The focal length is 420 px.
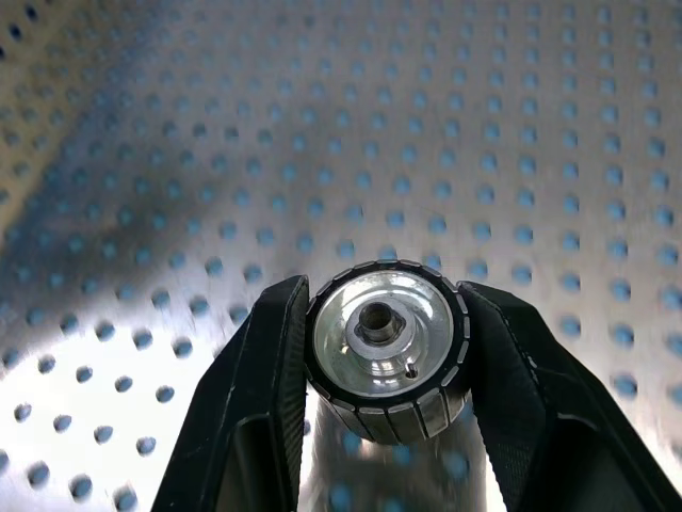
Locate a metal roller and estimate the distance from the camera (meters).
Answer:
(386, 346), 0.088 meters

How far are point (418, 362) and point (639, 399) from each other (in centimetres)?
8.6

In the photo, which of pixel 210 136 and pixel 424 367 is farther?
pixel 210 136

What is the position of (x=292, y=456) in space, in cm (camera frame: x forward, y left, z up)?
(6.9, 0.7, -3.3)

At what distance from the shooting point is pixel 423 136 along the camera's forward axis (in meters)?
0.176

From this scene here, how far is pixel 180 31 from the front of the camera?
0.223 metres

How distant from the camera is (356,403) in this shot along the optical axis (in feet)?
0.275

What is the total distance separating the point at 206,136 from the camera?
0.617ft

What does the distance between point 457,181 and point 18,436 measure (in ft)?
0.581

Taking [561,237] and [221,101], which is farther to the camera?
[221,101]

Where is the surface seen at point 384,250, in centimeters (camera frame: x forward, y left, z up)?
(15.5, -1.7, 0.2)

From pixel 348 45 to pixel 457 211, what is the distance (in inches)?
4.20

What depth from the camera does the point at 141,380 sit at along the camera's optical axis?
141mm

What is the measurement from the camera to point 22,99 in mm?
209

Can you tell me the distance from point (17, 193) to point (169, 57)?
98mm

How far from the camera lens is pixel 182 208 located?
171 mm

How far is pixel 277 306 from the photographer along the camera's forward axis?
0.084 metres

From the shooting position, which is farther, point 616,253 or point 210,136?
point 210,136
